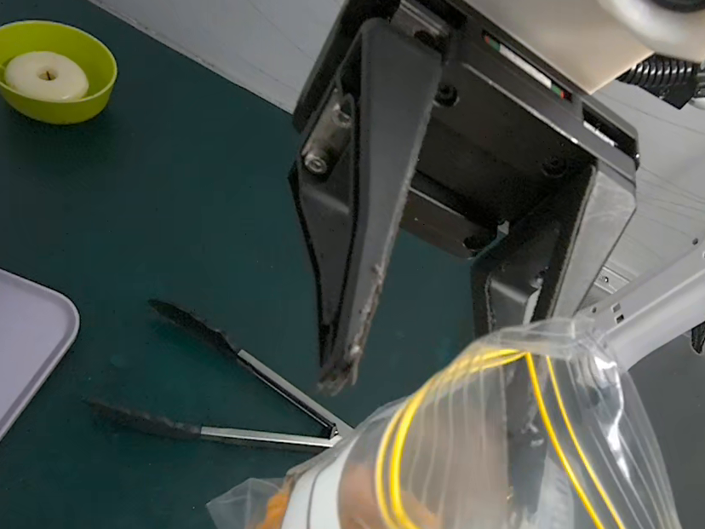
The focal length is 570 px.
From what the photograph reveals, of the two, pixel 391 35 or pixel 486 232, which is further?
pixel 486 232

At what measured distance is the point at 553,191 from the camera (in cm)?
17.7

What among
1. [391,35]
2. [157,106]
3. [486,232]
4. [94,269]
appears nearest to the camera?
[391,35]

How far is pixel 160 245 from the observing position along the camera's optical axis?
2.128 ft

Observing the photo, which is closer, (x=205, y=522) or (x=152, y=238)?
(x=205, y=522)

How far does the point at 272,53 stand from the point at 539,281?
0.710 metres

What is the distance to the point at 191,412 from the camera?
1.828 ft

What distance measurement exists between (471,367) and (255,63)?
776mm

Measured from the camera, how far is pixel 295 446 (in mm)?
550

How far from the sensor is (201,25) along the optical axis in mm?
842

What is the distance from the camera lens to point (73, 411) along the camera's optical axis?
539 millimetres

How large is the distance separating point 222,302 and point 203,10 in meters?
0.399

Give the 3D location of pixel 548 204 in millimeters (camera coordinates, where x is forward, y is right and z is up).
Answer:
(179, 64, 19)

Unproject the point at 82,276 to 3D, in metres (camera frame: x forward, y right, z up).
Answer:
(0.611, -0.240, -0.013)

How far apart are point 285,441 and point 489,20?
452 millimetres

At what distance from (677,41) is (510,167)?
0.213 feet

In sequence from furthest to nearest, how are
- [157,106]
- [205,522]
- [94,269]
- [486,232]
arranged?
[157,106] → [94,269] → [205,522] → [486,232]

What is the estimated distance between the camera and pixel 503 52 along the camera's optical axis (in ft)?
0.535

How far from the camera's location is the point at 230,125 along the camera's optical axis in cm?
76.7

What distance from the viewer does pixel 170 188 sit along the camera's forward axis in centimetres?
69.2

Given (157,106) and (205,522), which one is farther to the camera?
(157,106)

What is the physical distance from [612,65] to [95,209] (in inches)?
23.28

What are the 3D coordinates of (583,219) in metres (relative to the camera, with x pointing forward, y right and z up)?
(0.163, 0.070, 0.013)
